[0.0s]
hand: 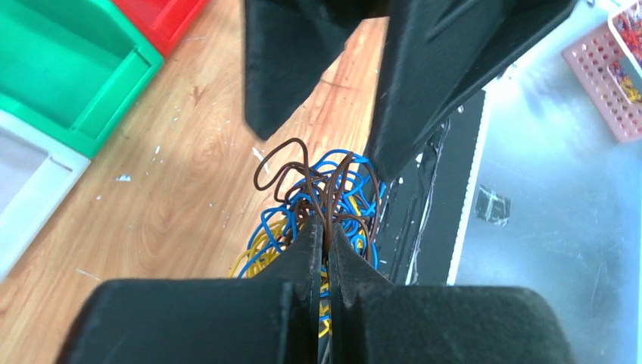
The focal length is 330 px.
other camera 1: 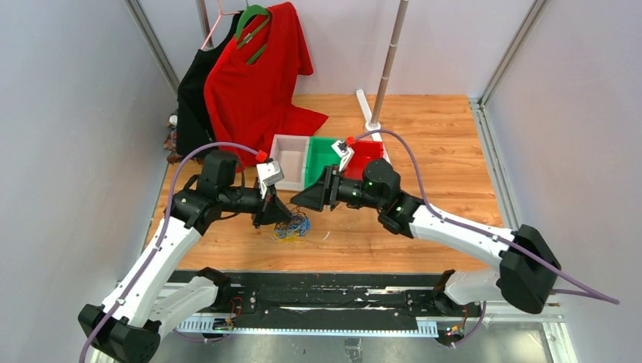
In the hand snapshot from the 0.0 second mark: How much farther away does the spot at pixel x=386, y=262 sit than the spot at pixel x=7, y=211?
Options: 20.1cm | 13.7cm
13.7cm
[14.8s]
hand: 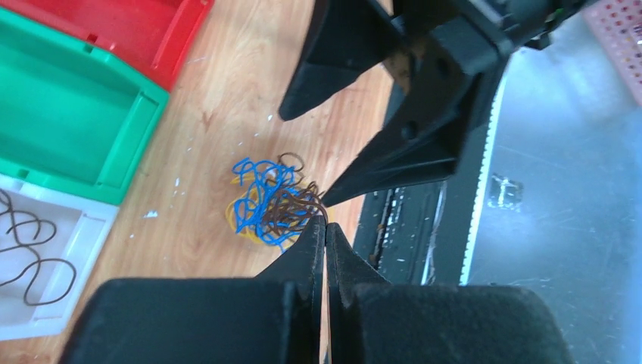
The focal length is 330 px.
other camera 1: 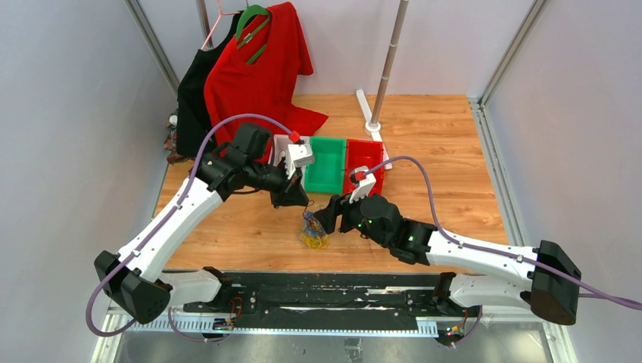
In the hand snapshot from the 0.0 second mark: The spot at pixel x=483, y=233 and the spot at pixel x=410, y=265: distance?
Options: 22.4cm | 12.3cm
12.3cm
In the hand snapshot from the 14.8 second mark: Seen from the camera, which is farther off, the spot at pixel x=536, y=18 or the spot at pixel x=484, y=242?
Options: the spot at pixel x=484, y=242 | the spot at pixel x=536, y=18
the spot at pixel x=484, y=242
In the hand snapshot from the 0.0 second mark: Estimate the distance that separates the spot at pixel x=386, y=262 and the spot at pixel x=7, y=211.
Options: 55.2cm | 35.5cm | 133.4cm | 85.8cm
35.5cm
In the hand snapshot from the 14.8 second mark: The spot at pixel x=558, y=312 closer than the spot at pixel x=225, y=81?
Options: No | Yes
No
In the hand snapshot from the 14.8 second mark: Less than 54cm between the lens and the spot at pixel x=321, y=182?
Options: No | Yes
Yes
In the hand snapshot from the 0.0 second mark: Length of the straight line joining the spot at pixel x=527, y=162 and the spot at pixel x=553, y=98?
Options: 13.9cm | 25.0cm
13.9cm
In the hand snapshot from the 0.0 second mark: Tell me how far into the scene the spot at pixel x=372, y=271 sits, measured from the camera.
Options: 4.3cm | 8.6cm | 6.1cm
8.6cm
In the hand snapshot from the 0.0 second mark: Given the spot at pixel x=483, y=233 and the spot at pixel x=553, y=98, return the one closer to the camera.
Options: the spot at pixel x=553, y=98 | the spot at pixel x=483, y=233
the spot at pixel x=483, y=233
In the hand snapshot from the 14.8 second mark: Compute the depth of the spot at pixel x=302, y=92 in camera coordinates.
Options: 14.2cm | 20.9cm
20.9cm
